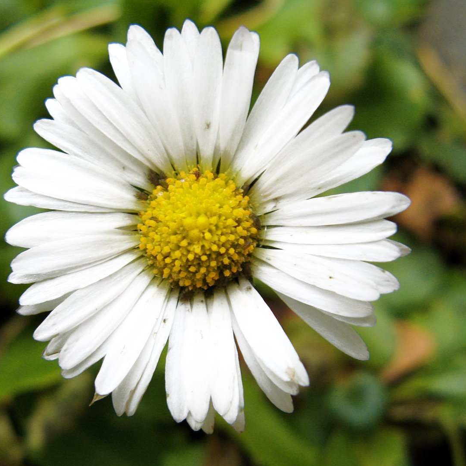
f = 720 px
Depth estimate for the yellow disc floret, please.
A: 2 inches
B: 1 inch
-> A: 2 inches
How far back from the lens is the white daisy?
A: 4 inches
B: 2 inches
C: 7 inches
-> B: 2 inches
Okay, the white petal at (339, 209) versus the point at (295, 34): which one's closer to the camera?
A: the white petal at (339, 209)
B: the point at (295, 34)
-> A: the white petal at (339, 209)
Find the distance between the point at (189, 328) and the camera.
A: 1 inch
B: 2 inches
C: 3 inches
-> B: 2 inches
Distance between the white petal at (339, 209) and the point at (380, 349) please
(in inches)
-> 1 inch.
